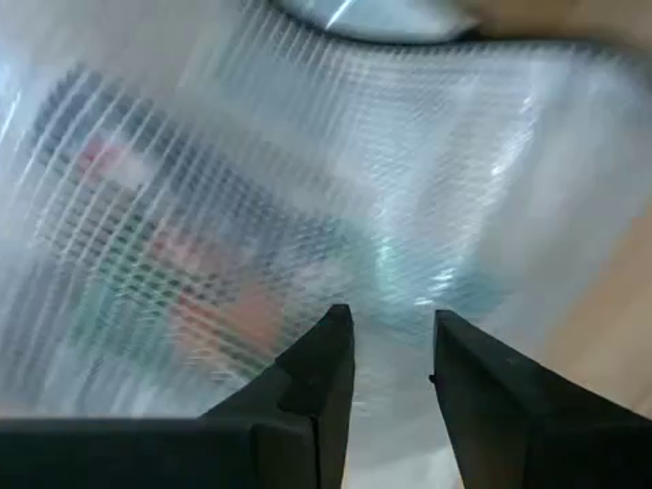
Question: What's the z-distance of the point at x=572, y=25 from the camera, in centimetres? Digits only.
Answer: 17.1

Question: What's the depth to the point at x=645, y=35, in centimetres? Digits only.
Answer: 17.6

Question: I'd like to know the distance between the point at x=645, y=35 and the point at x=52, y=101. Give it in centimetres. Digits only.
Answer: 23.2

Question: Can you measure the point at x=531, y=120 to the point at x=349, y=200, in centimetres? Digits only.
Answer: 8.3

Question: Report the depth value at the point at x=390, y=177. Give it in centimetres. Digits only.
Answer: 17.7

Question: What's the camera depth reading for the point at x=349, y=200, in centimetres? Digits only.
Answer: 17.8

